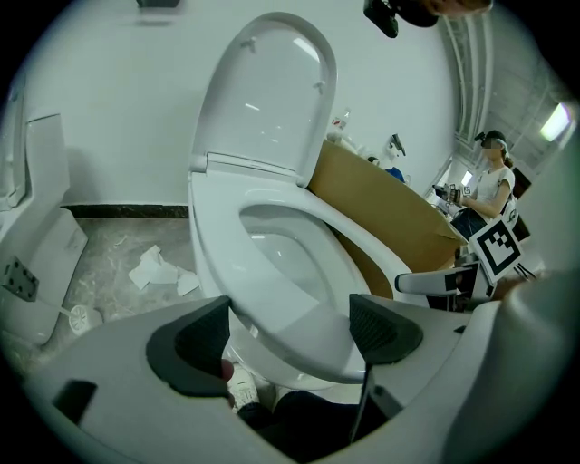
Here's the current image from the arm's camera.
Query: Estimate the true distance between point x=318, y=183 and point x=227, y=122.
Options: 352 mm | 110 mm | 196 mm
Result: 352 mm
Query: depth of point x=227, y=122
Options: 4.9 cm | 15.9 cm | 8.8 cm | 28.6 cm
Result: 28.6 cm
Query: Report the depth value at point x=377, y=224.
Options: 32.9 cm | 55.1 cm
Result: 32.9 cm
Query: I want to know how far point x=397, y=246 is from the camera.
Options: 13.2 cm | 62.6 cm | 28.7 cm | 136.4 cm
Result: 28.7 cm
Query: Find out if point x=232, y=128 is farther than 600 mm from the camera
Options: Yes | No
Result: No
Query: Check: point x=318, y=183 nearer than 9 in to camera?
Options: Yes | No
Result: No
